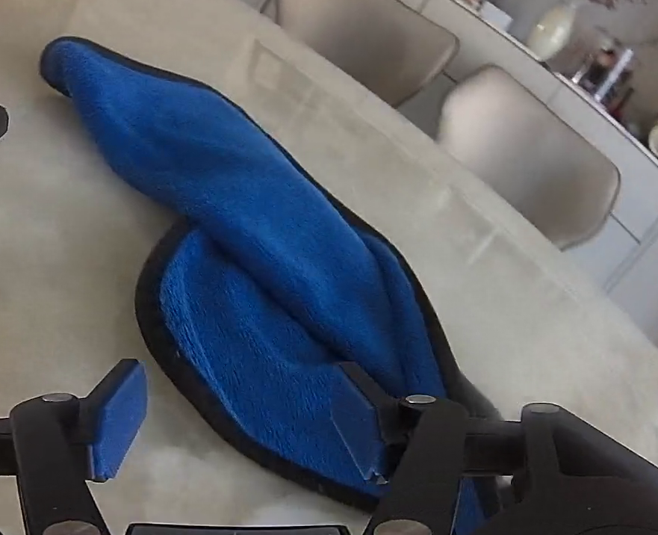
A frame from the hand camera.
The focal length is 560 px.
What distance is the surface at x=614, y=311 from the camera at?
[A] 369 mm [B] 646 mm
[B] 646 mm
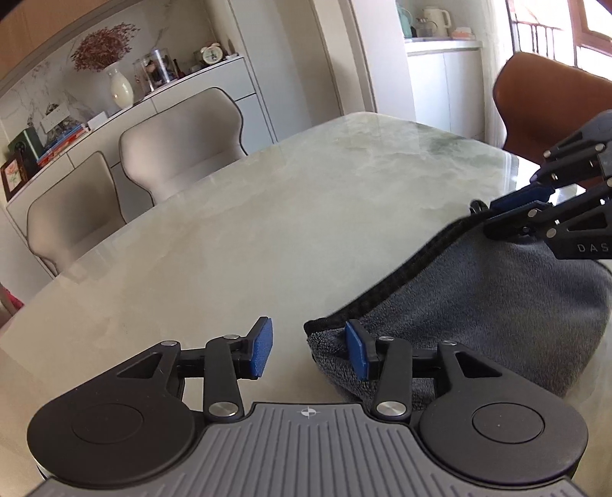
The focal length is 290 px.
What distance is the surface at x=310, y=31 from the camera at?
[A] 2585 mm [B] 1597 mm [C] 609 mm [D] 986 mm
[D] 986 mm
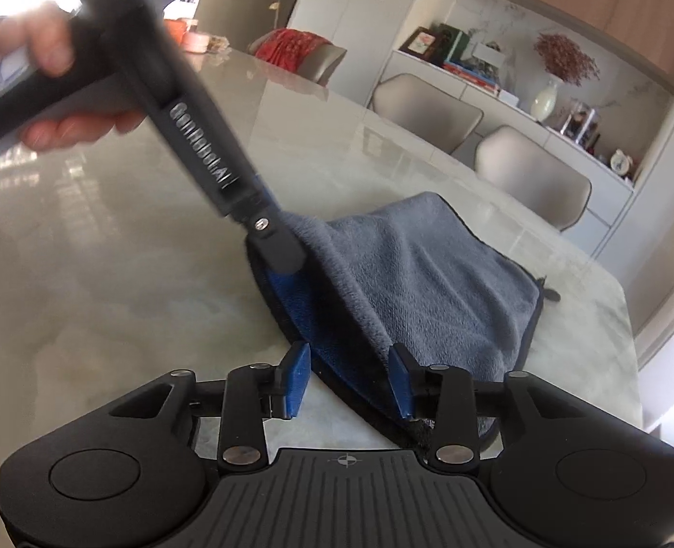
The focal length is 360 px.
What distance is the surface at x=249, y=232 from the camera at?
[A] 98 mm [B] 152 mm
[B] 152 mm
